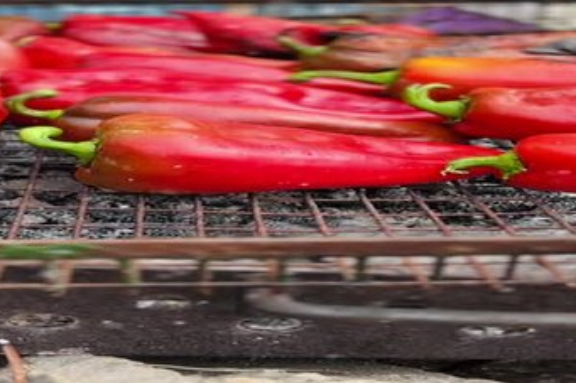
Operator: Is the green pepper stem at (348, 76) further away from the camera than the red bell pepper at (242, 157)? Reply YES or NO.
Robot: YES.
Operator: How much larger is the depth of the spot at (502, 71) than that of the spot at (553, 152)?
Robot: 0.093 m.
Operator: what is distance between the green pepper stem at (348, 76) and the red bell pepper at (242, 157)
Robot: 0.124 m.
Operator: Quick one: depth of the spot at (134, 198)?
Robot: 0.630 m.
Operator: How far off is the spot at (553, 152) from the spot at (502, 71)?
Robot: 0.101 m.
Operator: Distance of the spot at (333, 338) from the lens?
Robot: 0.575 m.
